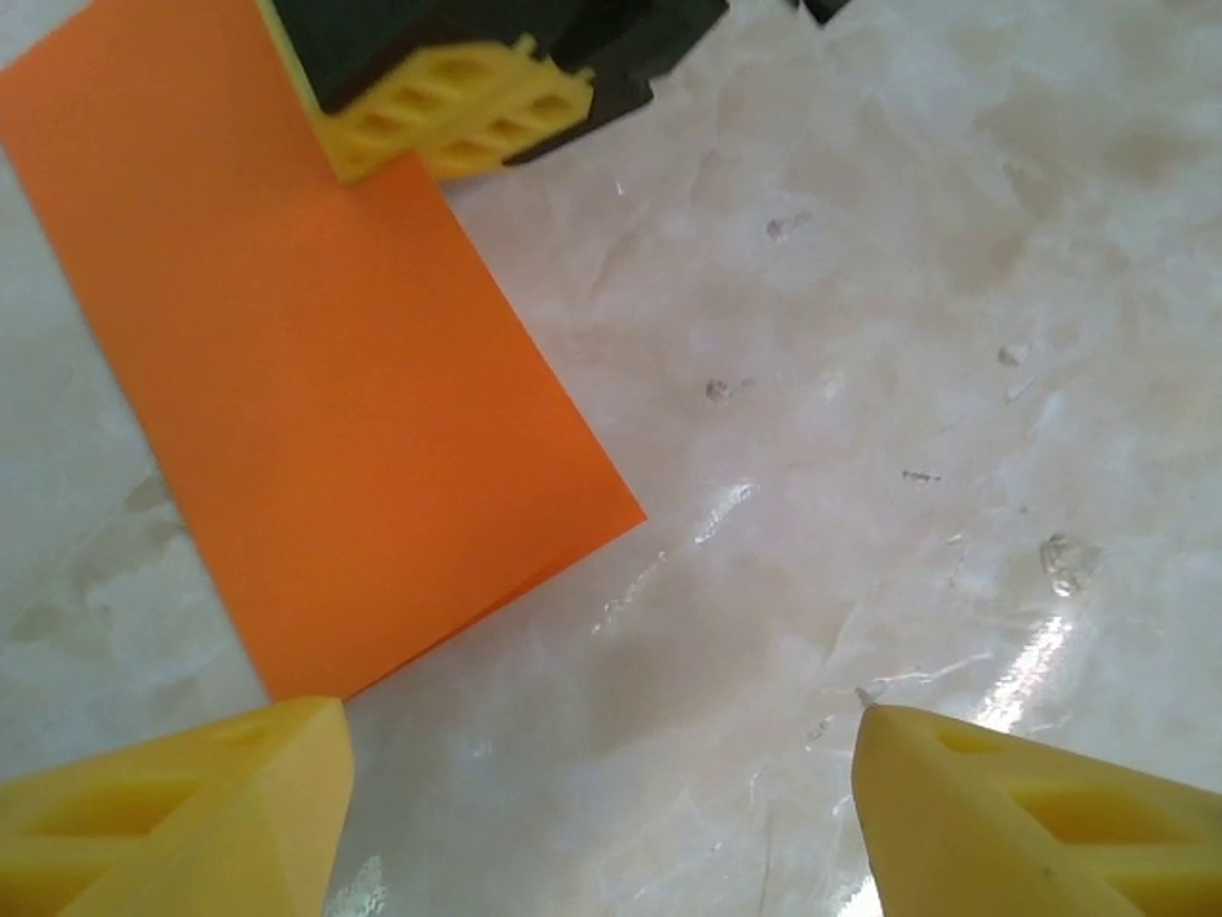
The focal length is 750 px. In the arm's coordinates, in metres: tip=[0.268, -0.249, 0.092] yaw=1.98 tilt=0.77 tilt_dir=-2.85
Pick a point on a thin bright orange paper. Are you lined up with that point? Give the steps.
Thin bright orange paper: pixel (384, 467)
Spot straight below the gripper: (564, 724)
Offset right in the picture ≈ -0.041 m
Offset up in the picture ≈ 0.053 m
Picture right, in the arm's axes = (cos(yaw), sin(yaw)) = (cos(1.98), sin(1.98)) = (-0.398, 0.917)
Picture up, in the arm's axes = (-sin(yaw), cos(yaw)) = (-0.917, -0.398)
Move = offset right · picture right + offset up · picture up = -0.041 · (-0.398, 0.917) + 0.053 · (-0.917, -0.398) = (-0.032, -0.059) m
Target = tip + move = (0.268, -0.249) + (-0.032, -0.059) = (0.236, -0.308) m
Distance to move = √((-0.032)² + (-0.059)²) = 0.067 m
Lined up (within 0.02 m)? 0.067 ≥ 0.02, so no
